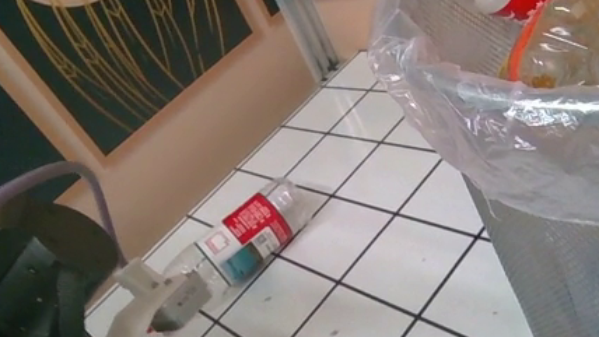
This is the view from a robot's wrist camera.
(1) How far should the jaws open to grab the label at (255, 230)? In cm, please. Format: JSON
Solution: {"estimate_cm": 6.2}
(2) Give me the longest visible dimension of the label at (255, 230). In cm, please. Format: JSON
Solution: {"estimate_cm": 8.7}
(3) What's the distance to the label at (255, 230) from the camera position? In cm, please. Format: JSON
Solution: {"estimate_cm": 58.9}
